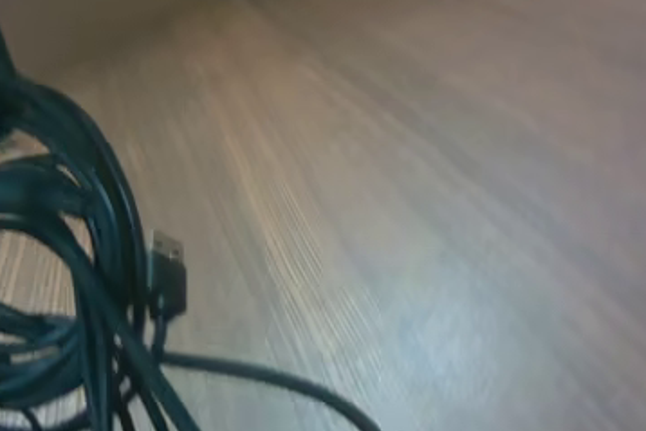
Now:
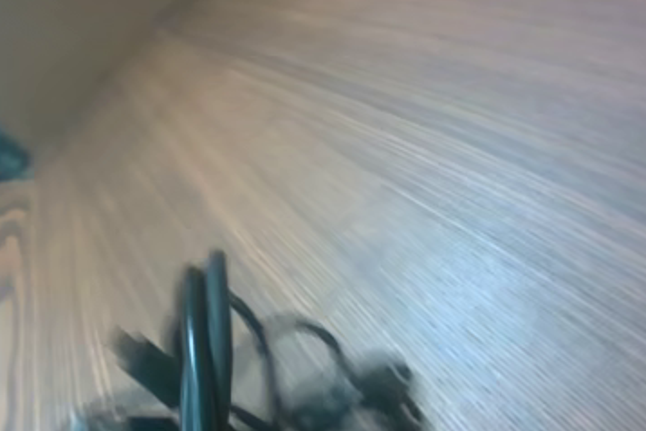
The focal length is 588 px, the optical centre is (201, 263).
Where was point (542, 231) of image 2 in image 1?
[605, 361]
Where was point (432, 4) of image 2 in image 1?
[540, 80]
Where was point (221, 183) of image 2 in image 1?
[265, 179]
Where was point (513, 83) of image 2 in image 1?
[609, 195]
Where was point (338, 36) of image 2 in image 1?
[430, 75]
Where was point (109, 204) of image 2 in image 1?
[134, 155]
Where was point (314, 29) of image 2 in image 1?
[406, 57]
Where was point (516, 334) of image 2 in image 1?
out of view
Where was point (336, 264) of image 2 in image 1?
[372, 312]
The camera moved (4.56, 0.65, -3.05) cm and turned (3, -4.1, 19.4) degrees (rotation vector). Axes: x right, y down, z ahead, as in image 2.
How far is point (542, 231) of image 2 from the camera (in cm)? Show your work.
Same point in image 1: (605, 361)
Lens distortion: small
With the camera's turn undone = (605, 361) rotated by (-3, 4.1, -19.4) degrees = (687, 242)
Parallax in x = 687 − 542 = 145 px
Pixels from centre = 687 − 201 = 486 px
Depth = (focal length × move right − pixels from centre × move ahead) ÷ parallax = (588 × 4.56 − 486 × (-3.05)) ÷ 145 = (2681.28 − (-1482.3)) ÷ 145 = 4163.58 ÷ 145 = 28.7 cm
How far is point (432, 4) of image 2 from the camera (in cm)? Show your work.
Same point in image 1: (540, 80)
Lens distortion: small
With the camera's turn undone = (540, 80) rotated by (-3, 4.1, -19.4) degrees = (512, -5)
Parallax in x = 512 − 432 = 80 px
Pixels from centre = 512 − 201 = 311 px
Depth = (focal length × move right − pixels from centre × move ahead) ÷ parallax = (588 × 4.56 − 311 × (-3.05)) ÷ 80 = (2681.28 − (-948.55)) ÷ 80 = 3629.83 ÷ 80 = 45.4 cm
